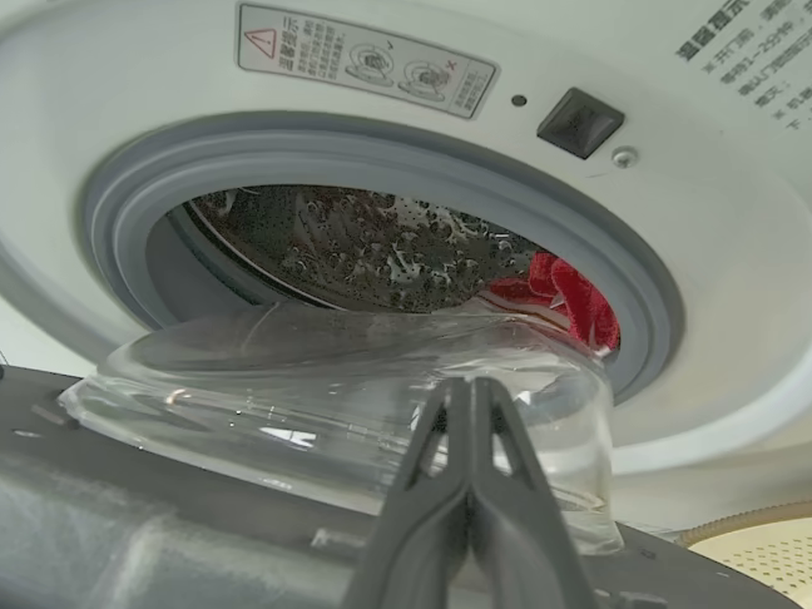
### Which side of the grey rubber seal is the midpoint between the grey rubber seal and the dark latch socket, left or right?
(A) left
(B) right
B

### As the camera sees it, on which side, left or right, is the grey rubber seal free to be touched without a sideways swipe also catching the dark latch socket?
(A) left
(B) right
A

